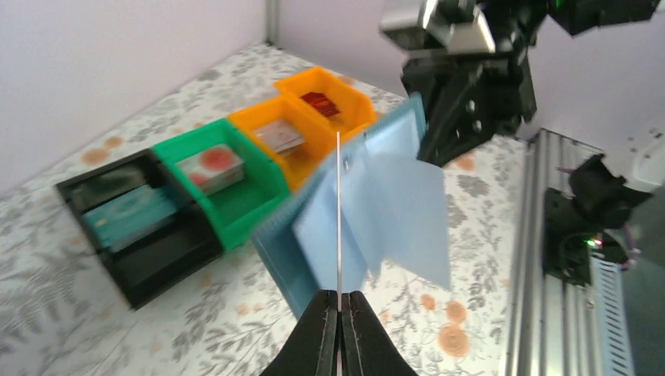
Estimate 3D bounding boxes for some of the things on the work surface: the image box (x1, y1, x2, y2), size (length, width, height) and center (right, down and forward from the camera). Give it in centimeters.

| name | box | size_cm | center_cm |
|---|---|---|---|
| black plastic bin | [56, 149, 223, 309] | [18.1, 11.7, 7.8] | [-24.2, 5.0, 43.7] |

